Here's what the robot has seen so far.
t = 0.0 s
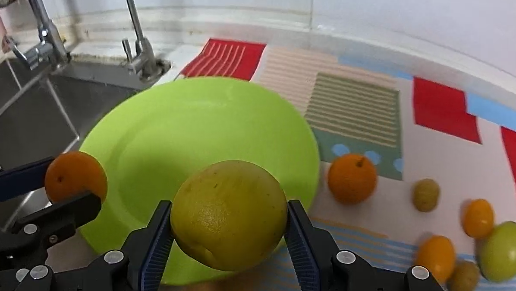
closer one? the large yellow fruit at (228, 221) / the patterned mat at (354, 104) large yellow fruit
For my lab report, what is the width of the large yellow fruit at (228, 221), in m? 0.046
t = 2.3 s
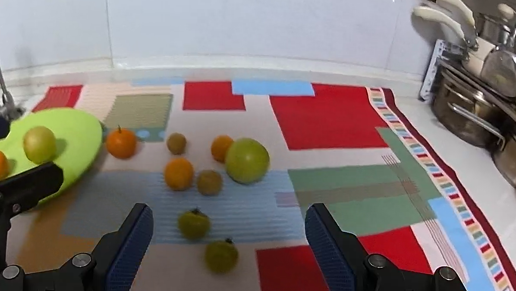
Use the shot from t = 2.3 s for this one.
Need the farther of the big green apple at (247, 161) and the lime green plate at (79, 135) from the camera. lime green plate
